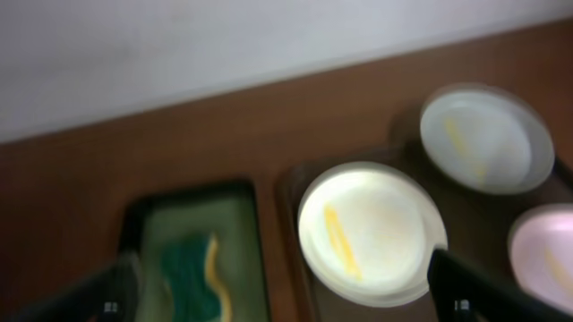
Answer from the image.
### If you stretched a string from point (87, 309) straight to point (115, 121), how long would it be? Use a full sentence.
The 3D distance between point (87, 309) and point (115, 121) comes to 62.1 cm.

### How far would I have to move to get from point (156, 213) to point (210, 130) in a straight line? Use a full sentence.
The segment joining point (156, 213) and point (210, 130) has a length of 18.7 cm.

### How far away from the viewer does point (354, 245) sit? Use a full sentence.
From the lens, point (354, 245) is about 38.8 cm away.

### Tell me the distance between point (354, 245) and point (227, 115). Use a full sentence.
Point (354, 245) and point (227, 115) are 34.8 cm apart.

